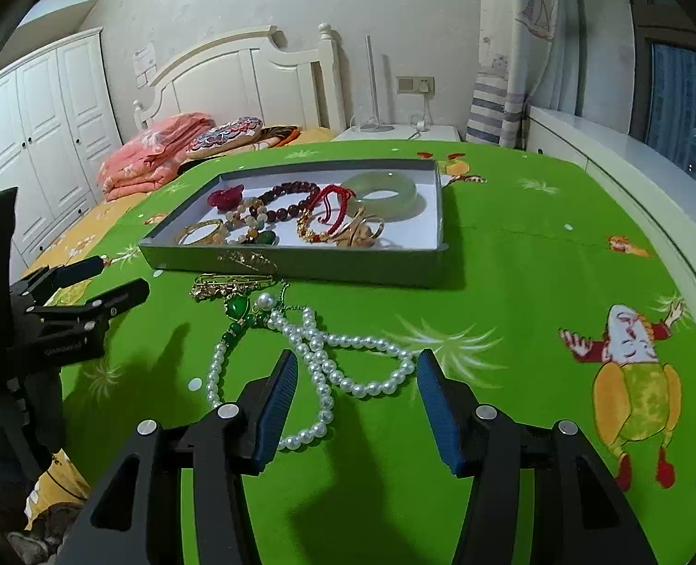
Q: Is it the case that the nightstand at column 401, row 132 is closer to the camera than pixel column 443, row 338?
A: No.
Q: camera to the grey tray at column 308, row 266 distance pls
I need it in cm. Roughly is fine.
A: Approx. 20 centimetres.
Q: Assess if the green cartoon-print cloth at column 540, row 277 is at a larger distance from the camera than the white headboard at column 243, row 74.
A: No.
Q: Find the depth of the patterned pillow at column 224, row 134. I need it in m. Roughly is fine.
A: Approx. 1.00 metres.
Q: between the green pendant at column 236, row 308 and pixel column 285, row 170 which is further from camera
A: Pixel column 285, row 170.
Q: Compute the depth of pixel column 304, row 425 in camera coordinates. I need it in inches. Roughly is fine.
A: Approx. 5 inches.
